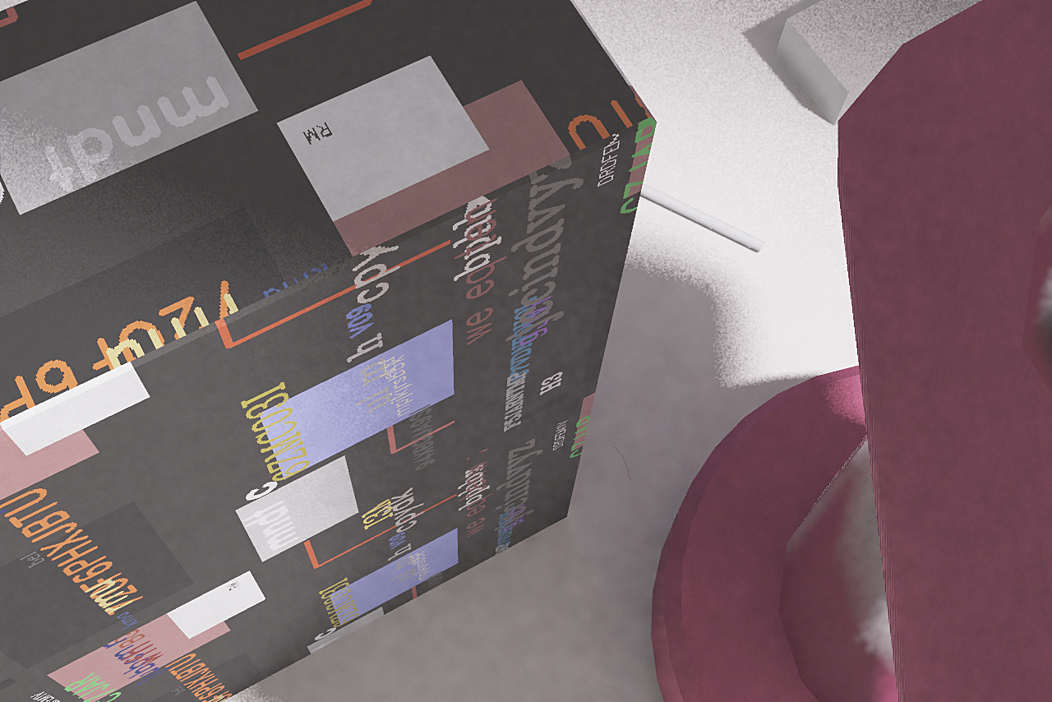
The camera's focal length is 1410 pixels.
distance from camera to the point at 872,61? Use a full sentence.
The camera sees the point at 872,61 at a depth of 17.6 inches.
Which object, the point at 141,619 or the point at 910,90, has more distance to the camera? Use a full sentence.
Measured from the camera, the farther of the point at 141,619 and the point at 910,90 is the point at 141,619.
Based on this photo, what's the distance between the point at 382,620 and the point at 910,90? Use a full sentence.
The point at 382,620 and the point at 910,90 sit about 8.8 inches from each other.
Straight-line distance, the point at 410,145 to the point at 561,179? Use a full sentence.
The distance of the point at 410,145 from the point at 561,179 is about 0.9 inches.
